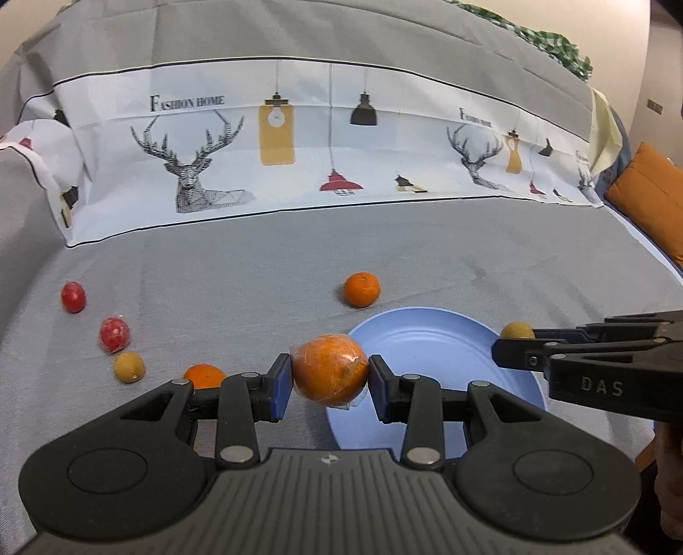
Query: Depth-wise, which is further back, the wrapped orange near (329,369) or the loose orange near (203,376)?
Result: The loose orange
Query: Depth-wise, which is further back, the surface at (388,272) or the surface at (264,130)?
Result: The surface at (264,130)
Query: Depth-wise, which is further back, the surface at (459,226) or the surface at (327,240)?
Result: The surface at (459,226)
